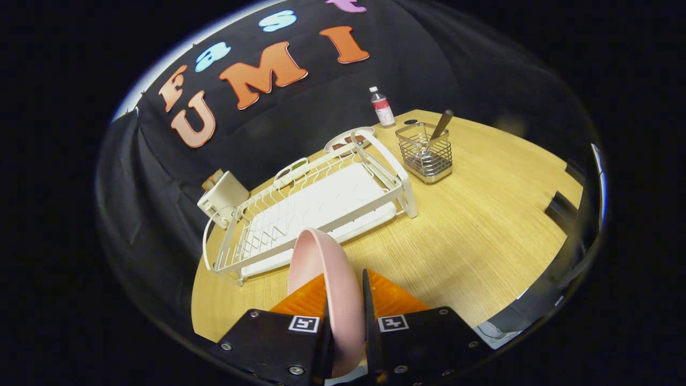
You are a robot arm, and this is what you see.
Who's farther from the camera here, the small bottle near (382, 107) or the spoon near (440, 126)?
Looks like the small bottle.

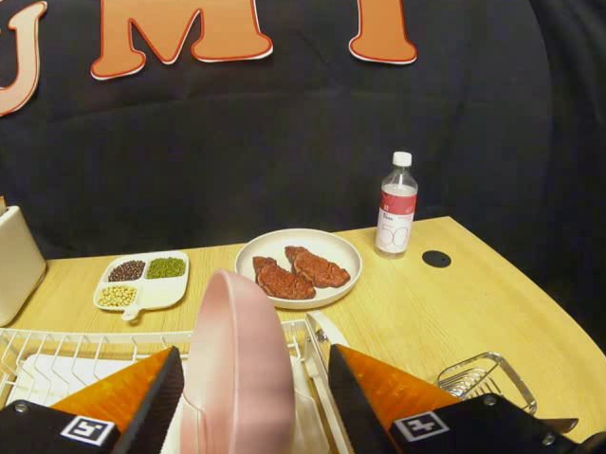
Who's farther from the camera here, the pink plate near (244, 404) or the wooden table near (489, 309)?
Looks like the wooden table.

